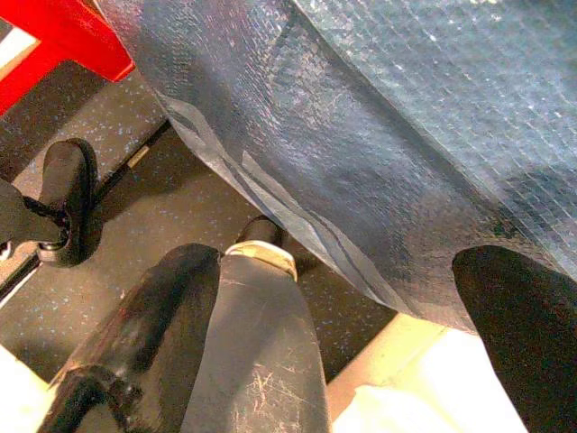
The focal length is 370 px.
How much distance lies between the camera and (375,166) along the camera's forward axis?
11.5cm

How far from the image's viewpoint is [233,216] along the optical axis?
23.27 inches

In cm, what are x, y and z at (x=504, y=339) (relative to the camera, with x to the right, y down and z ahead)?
(4.7, 2.8, 7.9)

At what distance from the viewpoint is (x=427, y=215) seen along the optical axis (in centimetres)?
11.7

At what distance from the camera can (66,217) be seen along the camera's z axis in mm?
541

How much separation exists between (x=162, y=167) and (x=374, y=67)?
21.56 inches

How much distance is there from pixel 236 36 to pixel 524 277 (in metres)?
0.106

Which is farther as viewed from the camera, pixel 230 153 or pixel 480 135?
pixel 230 153

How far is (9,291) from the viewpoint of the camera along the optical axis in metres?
0.589

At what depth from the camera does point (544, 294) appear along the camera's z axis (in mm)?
69

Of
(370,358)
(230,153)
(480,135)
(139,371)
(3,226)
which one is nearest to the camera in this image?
(139,371)

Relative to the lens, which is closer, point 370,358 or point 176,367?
point 176,367

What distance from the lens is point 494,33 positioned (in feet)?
0.208

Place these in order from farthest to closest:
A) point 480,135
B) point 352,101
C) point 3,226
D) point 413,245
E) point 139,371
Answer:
1. point 3,226
2. point 413,245
3. point 352,101
4. point 480,135
5. point 139,371

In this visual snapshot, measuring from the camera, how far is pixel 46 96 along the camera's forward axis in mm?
559

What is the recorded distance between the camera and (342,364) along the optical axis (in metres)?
0.617

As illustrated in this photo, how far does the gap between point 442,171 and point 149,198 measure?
0.557 meters

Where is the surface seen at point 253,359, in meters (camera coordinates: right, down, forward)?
(-0.012, 0.050, 0.125)

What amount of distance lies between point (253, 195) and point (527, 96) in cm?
21.4

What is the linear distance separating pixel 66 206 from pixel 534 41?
606 millimetres

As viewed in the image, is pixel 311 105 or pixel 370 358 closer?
pixel 311 105

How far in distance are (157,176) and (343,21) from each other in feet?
1.809

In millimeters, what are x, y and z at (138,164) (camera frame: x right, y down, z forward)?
(-240, -75, 578)
